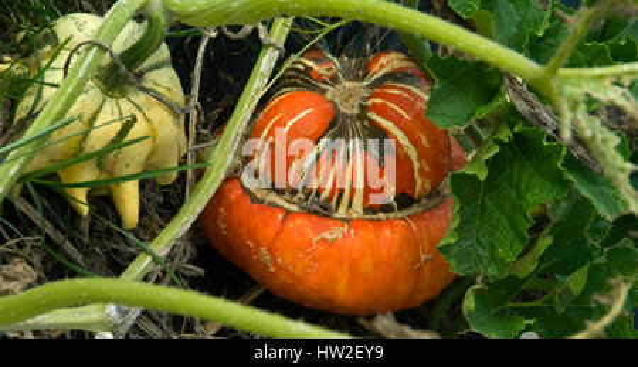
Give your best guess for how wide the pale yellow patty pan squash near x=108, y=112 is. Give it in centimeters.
11.1
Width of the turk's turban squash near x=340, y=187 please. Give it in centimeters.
18.1
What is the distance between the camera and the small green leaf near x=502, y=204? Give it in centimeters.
81.0
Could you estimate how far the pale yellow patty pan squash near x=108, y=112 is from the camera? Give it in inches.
31.8
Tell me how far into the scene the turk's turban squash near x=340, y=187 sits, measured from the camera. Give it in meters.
0.879
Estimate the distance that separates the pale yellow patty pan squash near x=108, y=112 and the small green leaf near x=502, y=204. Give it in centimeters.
26.0
